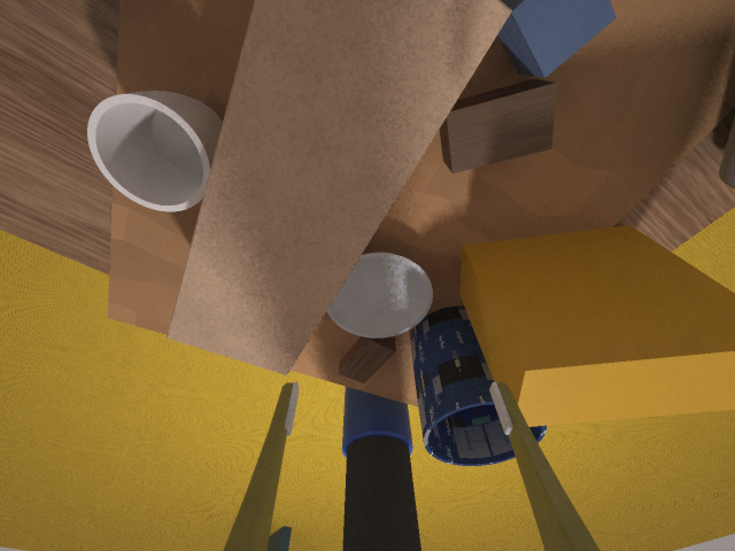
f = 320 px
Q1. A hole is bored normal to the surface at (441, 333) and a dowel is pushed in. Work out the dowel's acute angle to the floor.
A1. About 2 degrees

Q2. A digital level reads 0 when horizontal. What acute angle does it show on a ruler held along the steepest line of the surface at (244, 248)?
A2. About 0 degrees

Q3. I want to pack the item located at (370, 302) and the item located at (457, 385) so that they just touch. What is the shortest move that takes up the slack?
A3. About 14 mm

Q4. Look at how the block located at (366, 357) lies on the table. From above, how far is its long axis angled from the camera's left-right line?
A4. About 58 degrees

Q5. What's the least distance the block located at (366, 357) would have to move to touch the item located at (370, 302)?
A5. About 8 mm

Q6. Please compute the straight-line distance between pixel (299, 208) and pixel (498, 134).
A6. About 121 mm

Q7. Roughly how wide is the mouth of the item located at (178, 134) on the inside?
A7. About 51 mm

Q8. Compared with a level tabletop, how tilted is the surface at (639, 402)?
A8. About 0 degrees

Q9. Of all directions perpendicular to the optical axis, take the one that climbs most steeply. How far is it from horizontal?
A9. About 35 degrees

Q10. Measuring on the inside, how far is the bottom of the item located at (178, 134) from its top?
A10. About 44 mm

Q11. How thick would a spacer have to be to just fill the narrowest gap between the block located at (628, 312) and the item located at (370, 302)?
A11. About 27 mm

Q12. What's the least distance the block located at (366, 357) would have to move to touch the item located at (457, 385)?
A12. About 15 mm

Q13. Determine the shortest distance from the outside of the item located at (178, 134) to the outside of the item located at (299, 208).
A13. About 4 mm

